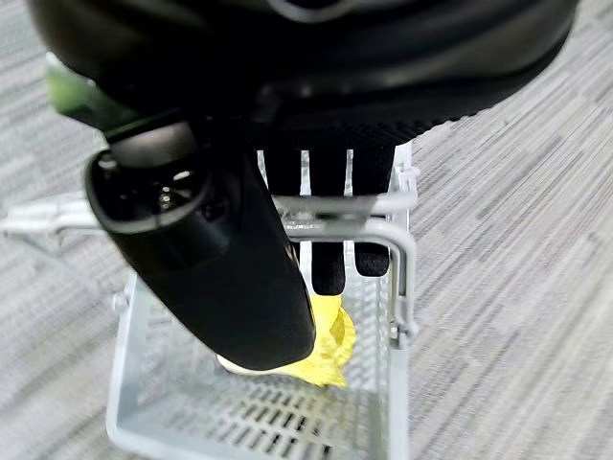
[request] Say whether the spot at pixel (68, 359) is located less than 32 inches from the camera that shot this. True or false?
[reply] true
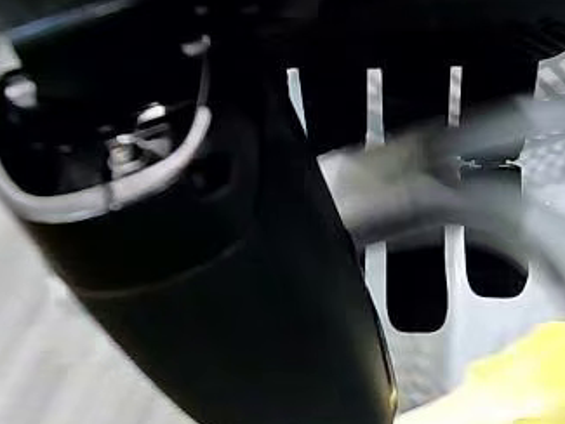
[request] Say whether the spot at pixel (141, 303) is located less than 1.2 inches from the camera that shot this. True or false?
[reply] false
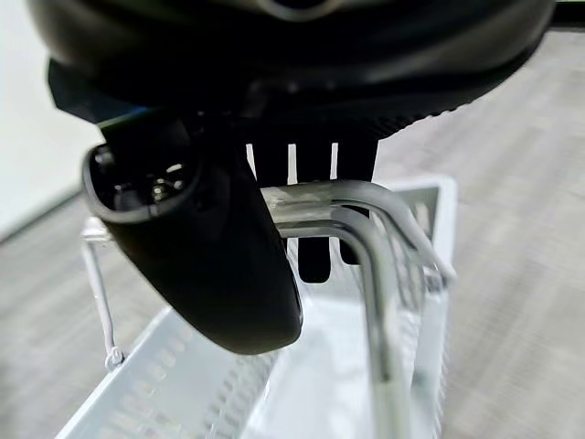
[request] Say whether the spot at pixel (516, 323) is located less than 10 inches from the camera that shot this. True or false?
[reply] false
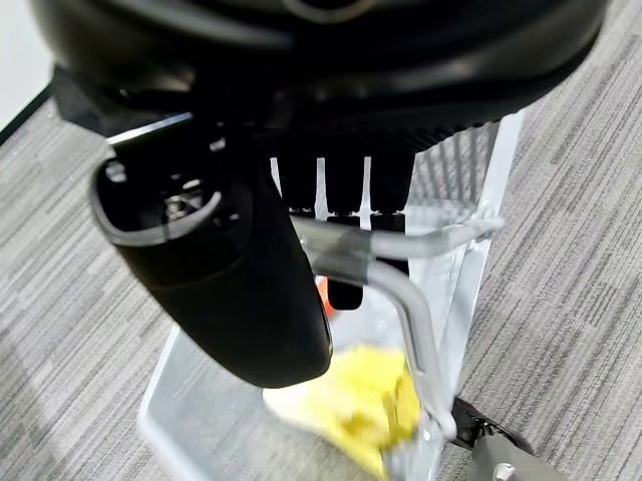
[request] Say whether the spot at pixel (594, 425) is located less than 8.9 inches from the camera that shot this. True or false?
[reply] false
